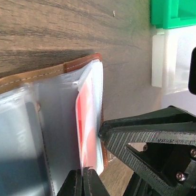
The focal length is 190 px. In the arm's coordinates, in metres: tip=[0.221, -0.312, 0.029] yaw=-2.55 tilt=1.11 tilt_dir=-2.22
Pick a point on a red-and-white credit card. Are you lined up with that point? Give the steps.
Red-and-white credit card: pixel (88, 116)
Where the gripper would land if lowered straight down: (58, 174)
Gap right in the picture ≈ 0.018 m
Gap up in the picture ≈ 0.030 m
Picture right, in the arm's axes = (cos(yaw), sin(yaw)) = (cos(-2.55), sin(-2.55)) = (-0.830, -0.558)
Picture up, in the arm's axes = (-sin(yaw), cos(yaw)) = (0.558, -0.830)
Move = gap right * picture right + gap up * picture up = 0.018 * (-0.830, -0.558) + 0.030 * (0.558, -0.830) = (0.002, -0.035) m
New position = tip + move = (0.221, -0.312) + (0.002, -0.035) = (0.223, -0.347) m
Length of the move = sqrt(0.002^2 + (-0.035)^2) = 0.035 m
Lined up (within 0.02 m)? 0.035 >= 0.02, so no
